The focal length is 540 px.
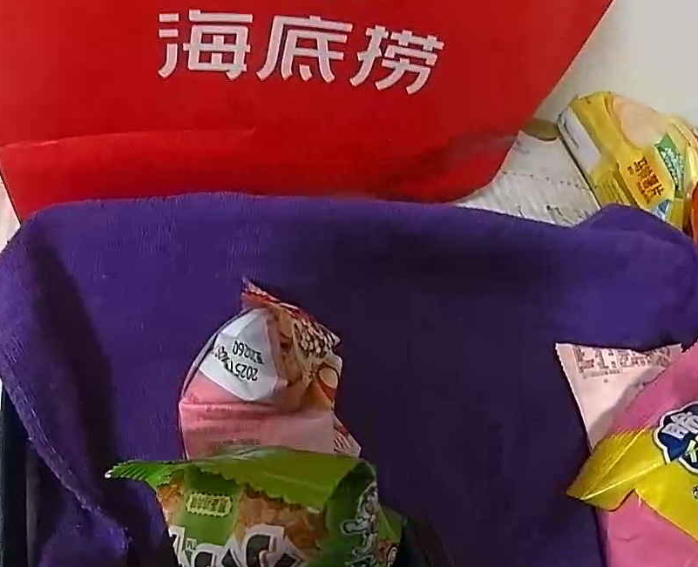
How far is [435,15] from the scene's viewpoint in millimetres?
165

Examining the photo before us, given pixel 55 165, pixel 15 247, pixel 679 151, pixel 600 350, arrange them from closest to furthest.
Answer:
1. pixel 15 247
2. pixel 55 165
3. pixel 600 350
4. pixel 679 151

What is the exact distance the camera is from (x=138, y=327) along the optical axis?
180mm

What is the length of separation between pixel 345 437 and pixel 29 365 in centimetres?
9.8

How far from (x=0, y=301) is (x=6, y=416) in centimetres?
4.0

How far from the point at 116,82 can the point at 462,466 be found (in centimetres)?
18.7

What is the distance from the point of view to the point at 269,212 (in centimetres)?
19.5

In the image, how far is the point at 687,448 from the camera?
16.8cm

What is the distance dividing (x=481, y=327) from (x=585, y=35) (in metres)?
0.13

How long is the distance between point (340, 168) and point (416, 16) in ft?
0.25

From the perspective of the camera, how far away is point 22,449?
13.0 cm

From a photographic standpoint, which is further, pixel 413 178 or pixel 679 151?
pixel 679 151

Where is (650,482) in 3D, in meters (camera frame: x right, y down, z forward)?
(0.119, 0.070, 0.173)

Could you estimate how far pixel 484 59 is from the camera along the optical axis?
18.6 cm

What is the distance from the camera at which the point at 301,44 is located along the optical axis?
16.7 cm

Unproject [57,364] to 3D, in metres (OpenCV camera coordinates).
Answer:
(-0.092, 0.022, 0.150)

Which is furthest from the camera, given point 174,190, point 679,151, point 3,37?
point 679,151

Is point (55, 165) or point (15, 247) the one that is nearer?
point (15, 247)

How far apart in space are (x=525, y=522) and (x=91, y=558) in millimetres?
157

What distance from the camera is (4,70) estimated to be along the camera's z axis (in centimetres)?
14.1

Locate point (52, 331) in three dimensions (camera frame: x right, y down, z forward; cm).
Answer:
(-9.5, 1.2, 15.4)

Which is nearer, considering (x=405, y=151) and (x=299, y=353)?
(x=299, y=353)

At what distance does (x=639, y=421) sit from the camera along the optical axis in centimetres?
18.9
